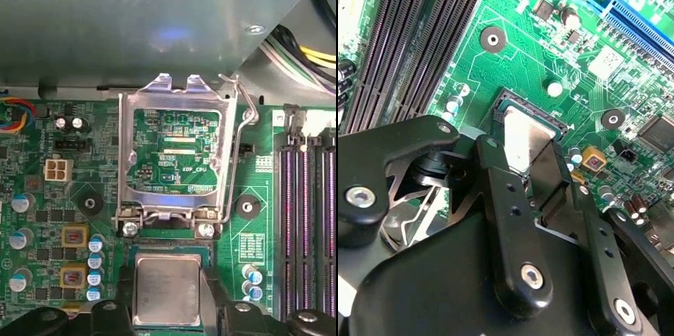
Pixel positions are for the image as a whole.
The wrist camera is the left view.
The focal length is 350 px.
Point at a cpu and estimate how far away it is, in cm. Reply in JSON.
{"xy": [167, 288], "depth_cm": 15.8}
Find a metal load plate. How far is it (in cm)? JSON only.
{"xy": [178, 149], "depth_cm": 16.8}
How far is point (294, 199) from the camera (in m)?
0.163
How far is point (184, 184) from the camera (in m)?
0.167
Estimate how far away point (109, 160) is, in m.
0.167
